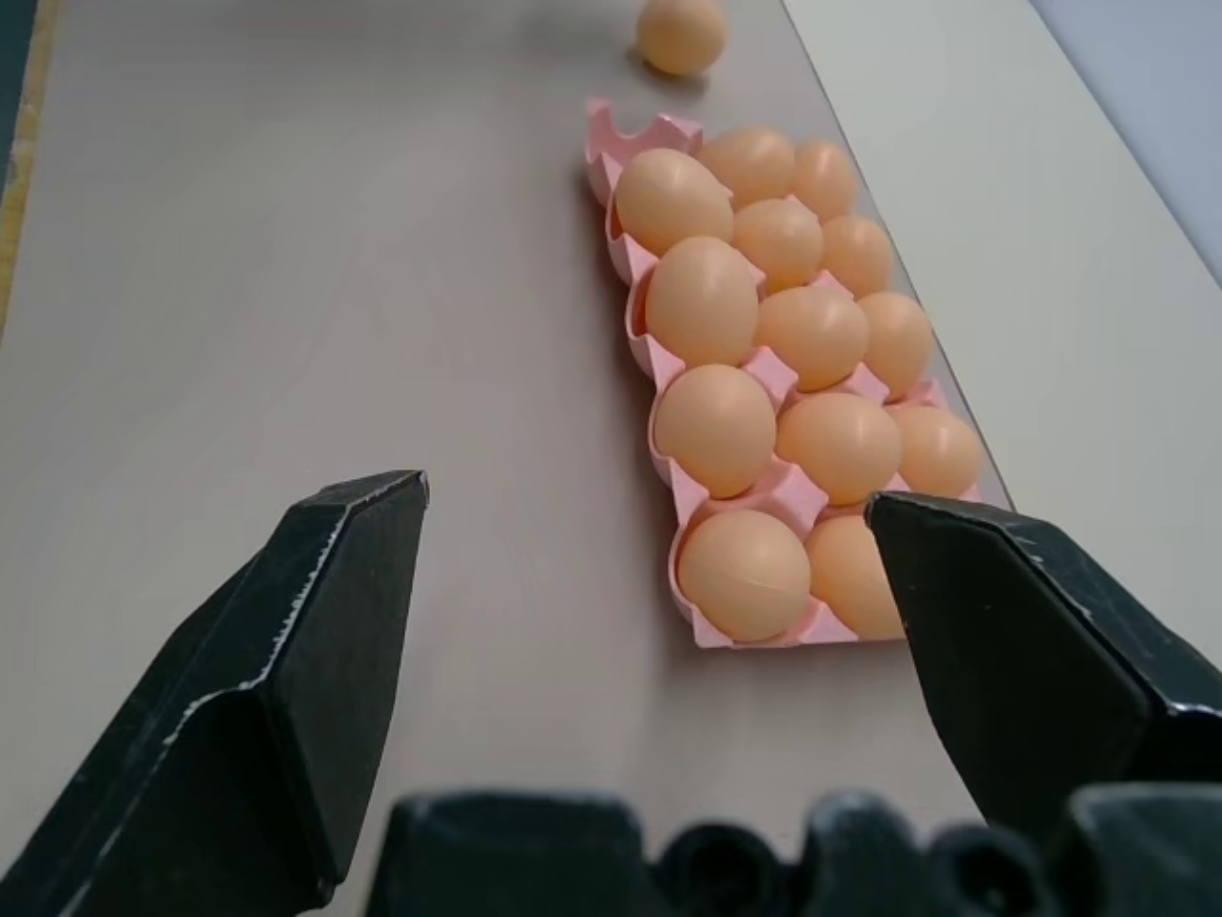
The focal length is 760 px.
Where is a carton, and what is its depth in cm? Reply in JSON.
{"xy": [619, 142], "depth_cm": 32.0}
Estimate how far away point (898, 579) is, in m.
0.098
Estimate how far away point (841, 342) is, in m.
0.267
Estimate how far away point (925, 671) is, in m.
0.092
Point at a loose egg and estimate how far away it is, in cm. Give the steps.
Position in the image: (678, 37)
Opposite edges: (636, 40), (726, 40)
Size in pixels = 726 - 636 = 90 px
Physical size ≈ 4.7 cm
Depth = focal length · physical size / size in pixels = 760 · 4.7 / 90 = 39.7 cm
